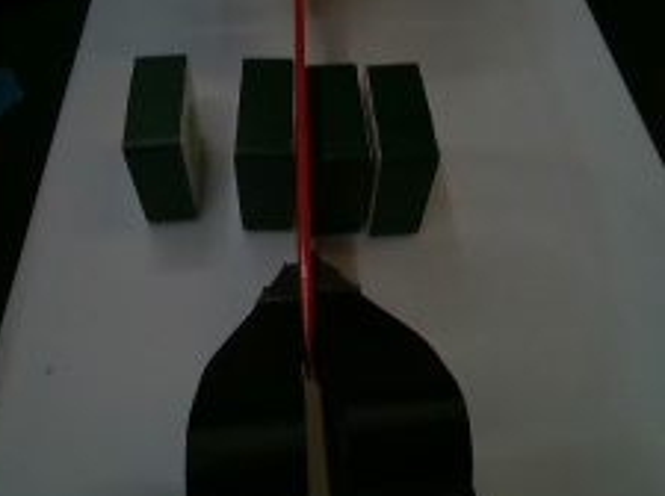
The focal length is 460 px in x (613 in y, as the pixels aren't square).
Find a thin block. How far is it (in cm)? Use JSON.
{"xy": [403, 152], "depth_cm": 14.4}
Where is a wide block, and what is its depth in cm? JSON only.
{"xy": [338, 146], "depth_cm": 14.5}
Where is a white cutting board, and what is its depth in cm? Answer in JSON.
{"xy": [87, 276], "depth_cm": 16.8}
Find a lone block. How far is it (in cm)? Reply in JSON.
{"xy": [164, 143], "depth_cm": 14.8}
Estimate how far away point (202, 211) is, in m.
0.179
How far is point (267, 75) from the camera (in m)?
0.158
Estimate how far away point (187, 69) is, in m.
0.164
